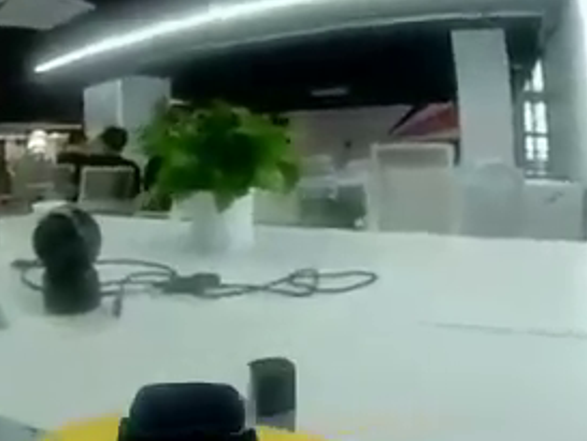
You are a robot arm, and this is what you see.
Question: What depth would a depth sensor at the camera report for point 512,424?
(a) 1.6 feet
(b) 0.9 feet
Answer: b

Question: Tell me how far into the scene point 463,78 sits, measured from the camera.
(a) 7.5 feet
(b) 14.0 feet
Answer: b

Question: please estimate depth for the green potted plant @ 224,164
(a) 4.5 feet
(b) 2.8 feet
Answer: b

